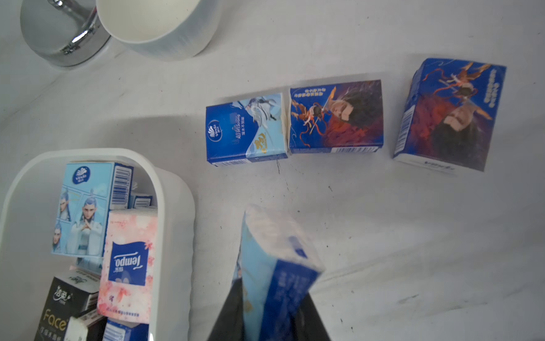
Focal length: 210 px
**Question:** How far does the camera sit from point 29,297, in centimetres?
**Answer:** 18.8

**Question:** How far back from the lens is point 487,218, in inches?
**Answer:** 6.5

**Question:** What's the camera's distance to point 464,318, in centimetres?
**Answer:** 15.9

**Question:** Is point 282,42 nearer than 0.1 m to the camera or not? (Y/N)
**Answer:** N

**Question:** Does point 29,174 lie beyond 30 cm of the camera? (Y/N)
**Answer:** N

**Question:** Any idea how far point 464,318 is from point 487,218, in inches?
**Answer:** 2.9

